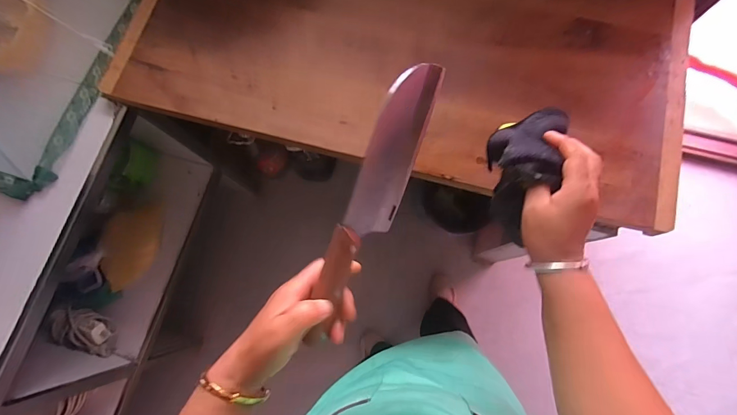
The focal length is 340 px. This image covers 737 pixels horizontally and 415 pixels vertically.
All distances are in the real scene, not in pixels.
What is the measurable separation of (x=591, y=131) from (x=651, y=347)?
1052 millimetres

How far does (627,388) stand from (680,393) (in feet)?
4.052

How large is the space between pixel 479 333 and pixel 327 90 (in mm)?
968

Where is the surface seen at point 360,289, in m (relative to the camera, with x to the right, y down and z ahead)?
(-0.026, 0.277, 1.135)

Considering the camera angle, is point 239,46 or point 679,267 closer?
point 239,46

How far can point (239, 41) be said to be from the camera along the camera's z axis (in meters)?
0.640

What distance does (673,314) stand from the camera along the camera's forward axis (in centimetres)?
116.9

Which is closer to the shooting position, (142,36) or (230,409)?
(230,409)

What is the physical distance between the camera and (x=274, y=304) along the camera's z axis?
0.978 ft

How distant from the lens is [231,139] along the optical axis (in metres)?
1.009

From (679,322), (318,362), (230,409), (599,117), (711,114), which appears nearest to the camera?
(230,409)

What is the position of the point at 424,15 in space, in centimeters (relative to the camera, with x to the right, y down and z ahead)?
(10.2, -34.6, 60.4)

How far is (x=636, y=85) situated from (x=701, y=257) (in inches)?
39.91

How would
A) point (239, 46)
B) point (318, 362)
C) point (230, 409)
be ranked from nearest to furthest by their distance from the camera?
point (230, 409)
point (239, 46)
point (318, 362)

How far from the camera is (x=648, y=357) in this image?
116.2cm

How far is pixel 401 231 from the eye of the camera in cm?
120.1

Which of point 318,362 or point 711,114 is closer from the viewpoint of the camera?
point 318,362

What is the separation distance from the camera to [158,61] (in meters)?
0.635

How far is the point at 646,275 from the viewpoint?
1204 millimetres

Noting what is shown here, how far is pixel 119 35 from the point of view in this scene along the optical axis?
665mm

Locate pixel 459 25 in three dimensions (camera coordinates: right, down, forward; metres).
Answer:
(0.163, -0.328, 0.604)

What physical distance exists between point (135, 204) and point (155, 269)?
7.56 inches

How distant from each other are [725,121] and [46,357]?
2400 millimetres
